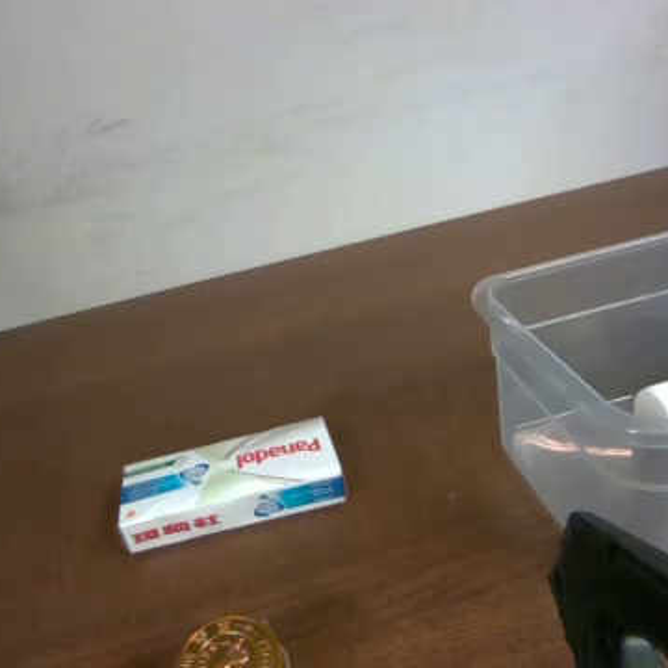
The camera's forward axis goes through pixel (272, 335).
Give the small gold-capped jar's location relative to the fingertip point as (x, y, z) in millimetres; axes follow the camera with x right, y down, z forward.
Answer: (-8, 75, 119)
